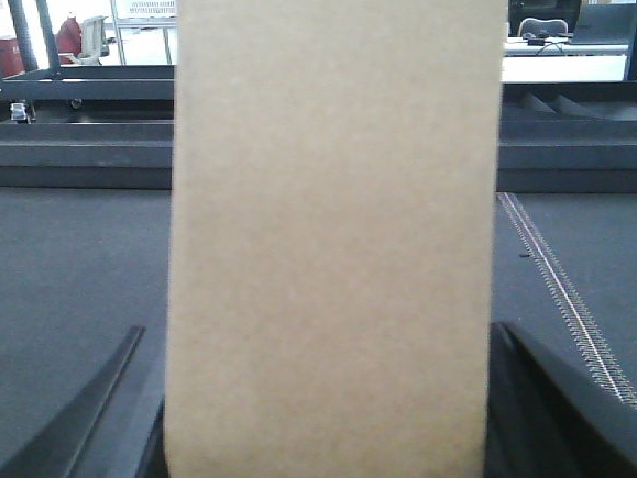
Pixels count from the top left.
Check whether the distance from the camera to the dark grey ribbed conveyor at <52, 275> exceeds 0.9 meters.
A: No
B: Yes
Answer: A
Can you measure the plain tan cardboard box at <337, 218> to the dark grey ribbed conveyor at <52, 275>?
A: 1.38 meters
B: 0.68 meters
Answer: B
Identify whichever of the plain tan cardboard box at <337, 218> and the spot at <629, 189> lies farther from the camera.
A: the spot at <629, 189>
B: the plain tan cardboard box at <337, 218>
Answer: A
From the camera's point of view, is the spot at <29, 93> or the spot at <10, 417> farther away?
A: the spot at <29, 93>
B: the spot at <10, 417>
Answer: A
Please tell me the depth of the spot at <401, 406> as seen from the camera.
A: 0.05 meters
B: 0.08 meters
Answer: B
For this image, determine the depth of the spot at <326, 310>.
A: 0.05 meters
B: 0.08 meters
Answer: B
